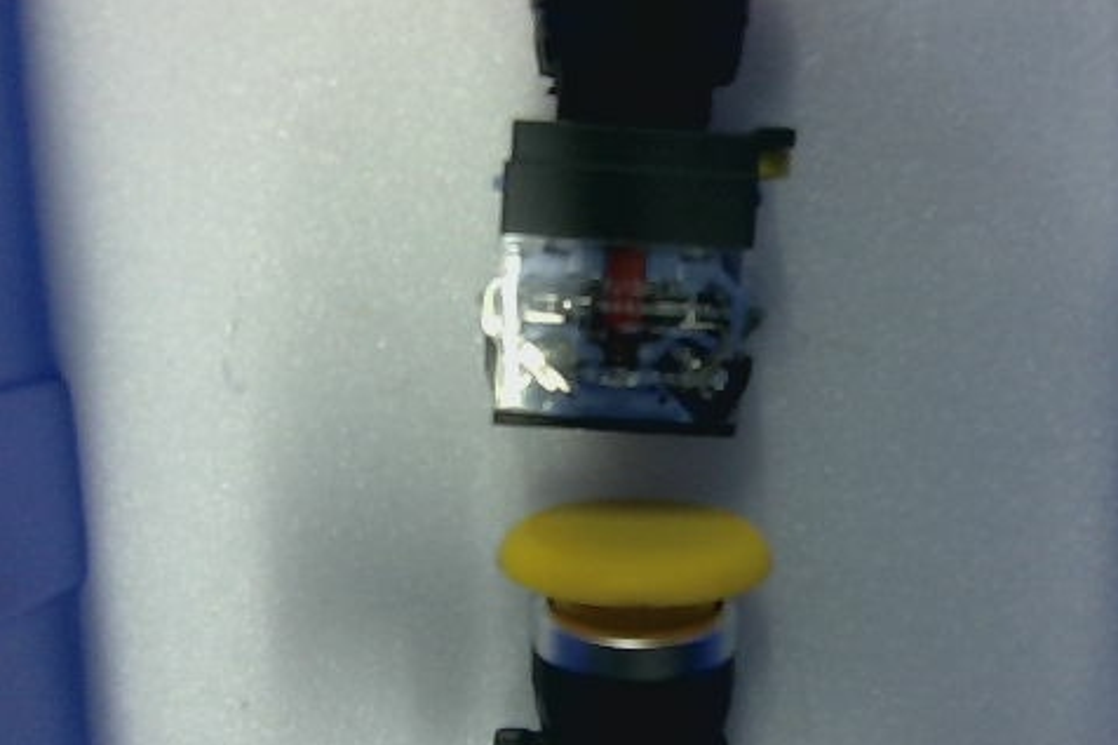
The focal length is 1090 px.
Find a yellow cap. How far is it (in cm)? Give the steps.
Position in the image: (602, 555)
Endpoints: (501, 554), (769, 554)
Span in pixels = 769 - 501 = 268 px
Real span ≈ 3.9 cm
Distance = focal length × real span / span in pixels = 1090 × 3.9 / 268 = 15.9 cm
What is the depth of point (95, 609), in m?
0.192
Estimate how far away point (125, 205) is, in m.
0.182
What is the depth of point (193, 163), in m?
0.181
